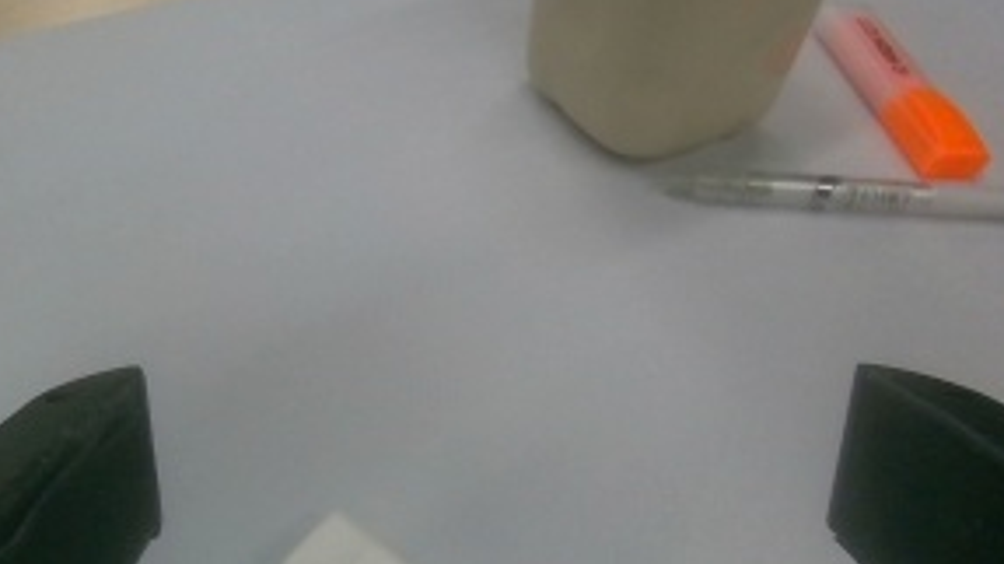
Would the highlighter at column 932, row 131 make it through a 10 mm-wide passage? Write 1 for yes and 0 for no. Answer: 0
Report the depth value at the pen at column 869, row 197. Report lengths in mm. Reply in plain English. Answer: Maybe 270 mm.
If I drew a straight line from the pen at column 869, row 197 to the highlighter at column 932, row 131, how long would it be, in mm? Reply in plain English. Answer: The distance is about 51 mm.
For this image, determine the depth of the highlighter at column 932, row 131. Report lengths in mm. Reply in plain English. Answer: Close to 290 mm.
